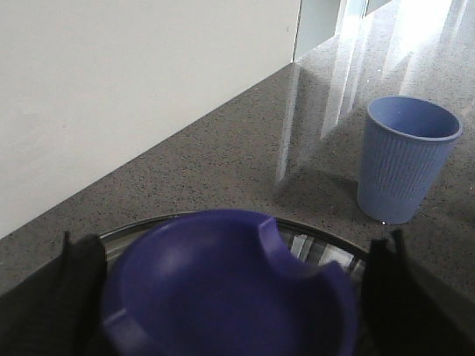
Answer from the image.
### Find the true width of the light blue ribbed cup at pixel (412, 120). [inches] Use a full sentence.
A grasp on the light blue ribbed cup at pixel (412, 120) requires a jaw opening of about 2.8 in.

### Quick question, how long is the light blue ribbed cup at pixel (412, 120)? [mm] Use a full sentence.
The true length of the light blue ribbed cup at pixel (412, 120), not its pixel size, is 119 mm.

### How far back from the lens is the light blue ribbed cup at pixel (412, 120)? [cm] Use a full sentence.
From where the picture was taken, the light blue ribbed cup at pixel (412, 120) is about 41.7 cm away.

